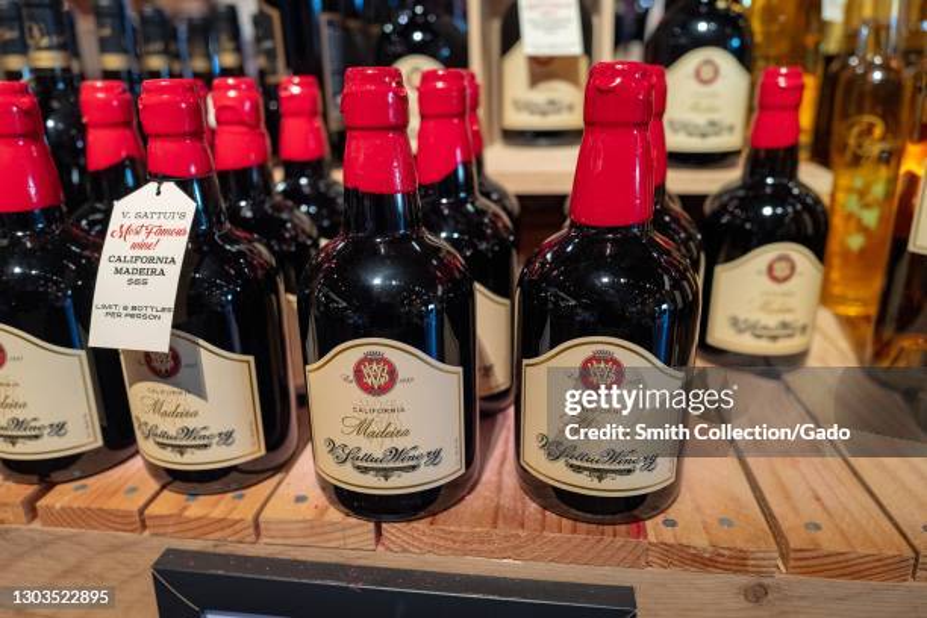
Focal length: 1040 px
> Out of the wine bottle at pixel <602, 317> and the paper hang tag at pixel <141, 268>, which has the greater longest dimension? Reply in plain English.
The bigger of the two, the wine bottle at pixel <602, 317> or the paper hang tag at pixel <141, 268>, is the wine bottle.
> Is the wine bottle at pixel <602, 317>'s width under 21 centimetres?
yes
> Not the length, the width: how wide is the paper hang tag at pixel <141, 268>? Measure in centimeters. Reply in plain English.
The real width of the paper hang tag at pixel <141, 268> is roughly 4.2 centimetres.
> Planning a pinch grasp on the gold-trimmed label at pixel <599, 455>: how wide is it? Measure in centimeters. Reply in plain English.
The gold-trimmed label at pixel <599, 455> is approximately 8.8 centimetres in width.
> From the camera, how far is the paper hang tag at pixel <141, 268>? Measure in centimeters. Reply in plain English.
Measured from the camera, the paper hang tag at pixel <141, 268> is 54.0 centimetres away.
